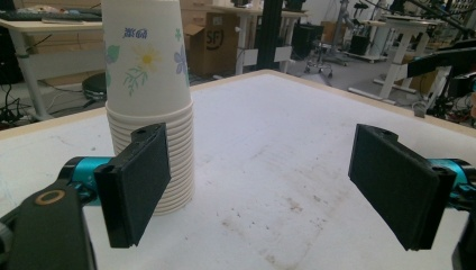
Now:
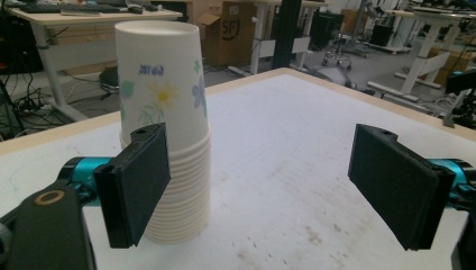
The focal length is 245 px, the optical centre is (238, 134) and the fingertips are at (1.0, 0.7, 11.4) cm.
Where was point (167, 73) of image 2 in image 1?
[151, 37]
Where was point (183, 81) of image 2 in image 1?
[165, 45]
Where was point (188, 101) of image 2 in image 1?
[170, 66]
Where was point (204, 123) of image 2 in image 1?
[186, 92]
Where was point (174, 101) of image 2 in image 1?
[157, 64]
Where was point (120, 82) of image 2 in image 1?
[106, 48]
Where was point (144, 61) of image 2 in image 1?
[128, 24]
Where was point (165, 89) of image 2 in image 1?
[149, 52]
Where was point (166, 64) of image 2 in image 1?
[149, 27]
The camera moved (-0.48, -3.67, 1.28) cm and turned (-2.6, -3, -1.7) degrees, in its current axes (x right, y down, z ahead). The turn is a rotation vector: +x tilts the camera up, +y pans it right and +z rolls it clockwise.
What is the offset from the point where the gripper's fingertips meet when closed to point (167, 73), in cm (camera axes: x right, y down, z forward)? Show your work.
In image 1: (151, 37)
Lens distortion: small
With the camera's turn undone = (151, 37) rotated by (2.6, 3, 1.7) degrees = (167, 23)
Parallax in y = 23 - 73 = -50 px
Pixels from centre = 23 - 134 = -111 px
Depth = (focal length × move down - pixels from centre × move ahead) / parallax = (245 × (-3.67) - (-111) × 1.28) / (-50) = (-899.15 - (-142.08)) / (-50) = -757.07 / (-50) = 15.1 cm
Right of the camera = (x - centre x) × depth / focal length = (167 - 238) × 15.1 / 245 = -4.4 cm
Down from the camera = (y - centre y) × depth / focal length = (73 - 134) × 15.1 / 245 = -3.8 cm
From the fingertips = (right, down, depth) - fingertips = (-4.4, -3.8, 15.1) - (1.0, 0.7, 11.4) = (-5.4, -4.5, 3.7) cm
Would closing now pinch that exact spot? no
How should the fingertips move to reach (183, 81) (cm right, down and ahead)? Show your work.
In image 1: (165, 45)
Lens distortion: small
With the camera's turn undone = (165, 45) rotated by (2.6, 3, 1.7) degrees = (180, 32)
Parallax in y = 32 - 81 = -49 px
Pixels from centre = 32 - 134 = -102 px
Depth = (focal length × move down - pixels from centre × move ahead) / parallax = (245 × (-3.67) - (-102) × 1.28) / (-49) = (-899.15 - (-130.56)) / (-49) = -768.59 / (-49) = 15.7 cm
Right of the camera = (x - centre x) × depth / focal length = (183 - 238) × 15.7 / 245 = -3.5 cm
Down from the camera = (y - centre y) × depth / focal length = (81 - 134) × 15.7 / 245 = -3.4 cm
From the fingertips = (right, down, depth) - fingertips = (-3.5, -3.4, 15.7) - (1.0, 0.7, 11.4) = (-4.5, -4.1, 4.3) cm
Would closing now pinch that exact spot? no
